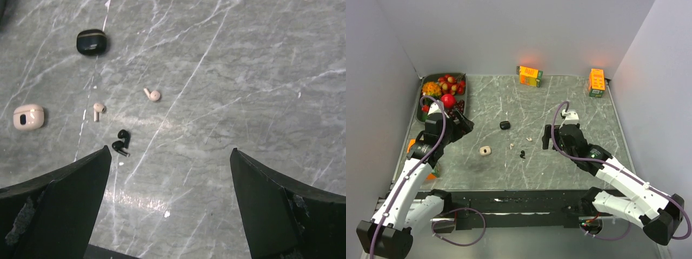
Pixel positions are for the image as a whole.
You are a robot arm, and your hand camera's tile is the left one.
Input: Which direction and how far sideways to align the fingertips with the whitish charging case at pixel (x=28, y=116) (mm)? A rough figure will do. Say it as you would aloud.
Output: left by two hundred fifty-one millimetres
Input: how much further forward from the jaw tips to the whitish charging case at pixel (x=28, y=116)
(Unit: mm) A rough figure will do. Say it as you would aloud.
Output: one hundred sixty-three millimetres
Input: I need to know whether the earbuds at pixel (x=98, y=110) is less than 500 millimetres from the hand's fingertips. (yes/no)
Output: yes
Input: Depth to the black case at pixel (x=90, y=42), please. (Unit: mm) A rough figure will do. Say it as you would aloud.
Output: three hundred fifty-nine millimetres
